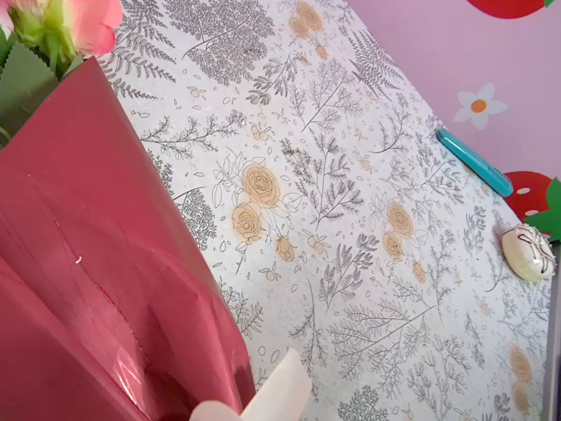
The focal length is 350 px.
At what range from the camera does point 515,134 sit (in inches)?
24.99

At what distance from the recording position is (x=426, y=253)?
16.83 inches

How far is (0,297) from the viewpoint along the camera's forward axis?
0.103m

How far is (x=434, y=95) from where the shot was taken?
0.655m

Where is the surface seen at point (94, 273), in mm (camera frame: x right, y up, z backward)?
(-86, -27, -145)

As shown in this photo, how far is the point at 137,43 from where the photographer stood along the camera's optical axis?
0.290 meters

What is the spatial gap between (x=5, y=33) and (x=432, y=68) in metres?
0.601

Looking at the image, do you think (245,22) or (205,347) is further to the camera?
(245,22)

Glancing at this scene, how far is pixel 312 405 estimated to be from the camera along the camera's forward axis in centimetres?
25.2

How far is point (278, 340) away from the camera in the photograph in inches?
10.08

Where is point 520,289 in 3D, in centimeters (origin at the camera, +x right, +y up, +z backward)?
(29.5, -9.8, -53.1)

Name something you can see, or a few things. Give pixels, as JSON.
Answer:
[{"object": "cream lettered ribbon", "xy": [257, 409]}]

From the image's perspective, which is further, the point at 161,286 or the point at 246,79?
the point at 246,79

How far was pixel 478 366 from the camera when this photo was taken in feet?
1.306

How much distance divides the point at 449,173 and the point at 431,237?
0.440 ft

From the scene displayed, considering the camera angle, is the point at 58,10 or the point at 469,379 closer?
the point at 58,10

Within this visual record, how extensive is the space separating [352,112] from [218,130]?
204 millimetres

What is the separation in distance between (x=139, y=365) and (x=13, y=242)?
77 mm
